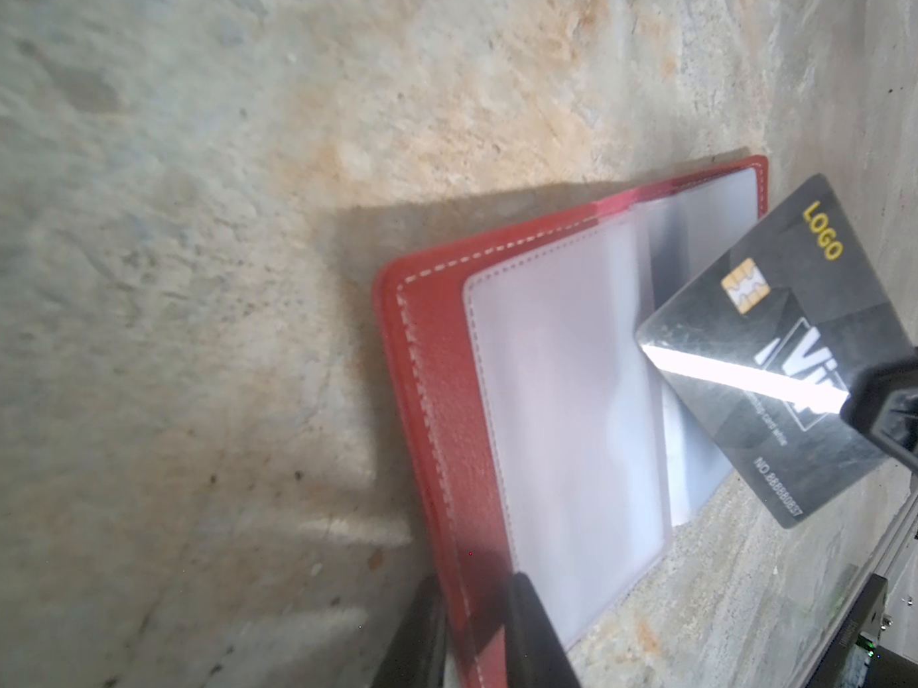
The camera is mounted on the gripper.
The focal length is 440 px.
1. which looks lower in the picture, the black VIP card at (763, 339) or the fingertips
In the picture, the fingertips appear lower than the black VIP card at (763, 339).
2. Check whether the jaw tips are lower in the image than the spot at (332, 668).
No.
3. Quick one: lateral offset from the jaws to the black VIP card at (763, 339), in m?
Something like 0.081 meters right.
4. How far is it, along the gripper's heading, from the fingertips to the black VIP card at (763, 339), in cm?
Looks like 4.7 centimeters.
